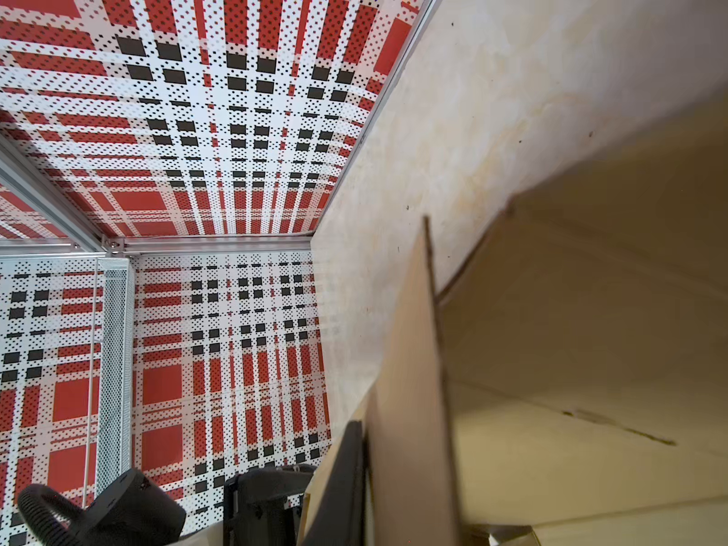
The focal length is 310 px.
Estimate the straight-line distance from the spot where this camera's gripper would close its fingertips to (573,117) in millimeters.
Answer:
187

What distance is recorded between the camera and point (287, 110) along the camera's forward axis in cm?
44.2

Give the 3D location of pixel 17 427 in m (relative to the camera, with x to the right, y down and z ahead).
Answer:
(-0.632, 0.262, 0.566)

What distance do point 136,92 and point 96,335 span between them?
50.8cm

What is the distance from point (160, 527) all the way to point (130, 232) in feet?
1.970

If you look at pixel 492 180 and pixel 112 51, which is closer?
pixel 492 180

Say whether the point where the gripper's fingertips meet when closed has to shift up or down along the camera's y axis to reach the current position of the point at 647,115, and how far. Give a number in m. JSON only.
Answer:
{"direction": "up", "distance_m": 0.115}

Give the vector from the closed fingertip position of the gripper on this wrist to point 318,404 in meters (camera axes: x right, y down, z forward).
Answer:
(-0.109, 0.253, 0.664)

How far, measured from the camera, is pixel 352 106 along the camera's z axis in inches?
17.99

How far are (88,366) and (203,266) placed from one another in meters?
0.281

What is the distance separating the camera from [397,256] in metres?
0.362

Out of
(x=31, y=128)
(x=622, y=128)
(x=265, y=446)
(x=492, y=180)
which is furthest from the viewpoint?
(x=265, y=446)

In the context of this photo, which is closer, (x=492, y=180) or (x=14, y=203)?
(x=492, y=180)

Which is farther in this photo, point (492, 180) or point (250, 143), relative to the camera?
point (250, 143)

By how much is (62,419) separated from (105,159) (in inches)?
18.89

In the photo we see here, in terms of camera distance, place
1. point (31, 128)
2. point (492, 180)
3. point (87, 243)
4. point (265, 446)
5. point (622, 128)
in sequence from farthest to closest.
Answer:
point (265, 446), point (87, 243), point (31, 128), point (492, 180), point (622, 128)

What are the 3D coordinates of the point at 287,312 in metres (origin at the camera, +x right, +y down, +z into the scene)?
(-0.195, 0.094, 0.790)

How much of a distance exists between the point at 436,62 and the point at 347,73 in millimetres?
171

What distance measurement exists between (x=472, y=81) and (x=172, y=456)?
79.1cm

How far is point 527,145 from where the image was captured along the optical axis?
0.194 m

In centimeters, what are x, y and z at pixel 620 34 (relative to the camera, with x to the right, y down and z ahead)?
(12.3, -10.7, 14.3)

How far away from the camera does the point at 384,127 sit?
374 millimetres

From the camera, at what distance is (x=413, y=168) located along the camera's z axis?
1.049 feet

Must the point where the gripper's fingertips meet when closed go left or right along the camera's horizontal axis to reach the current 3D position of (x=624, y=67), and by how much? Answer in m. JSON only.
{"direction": "right", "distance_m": 0.125}

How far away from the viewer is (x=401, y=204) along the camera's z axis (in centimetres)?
34.7

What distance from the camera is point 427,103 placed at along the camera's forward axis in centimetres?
29.0

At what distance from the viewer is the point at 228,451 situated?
0.670m
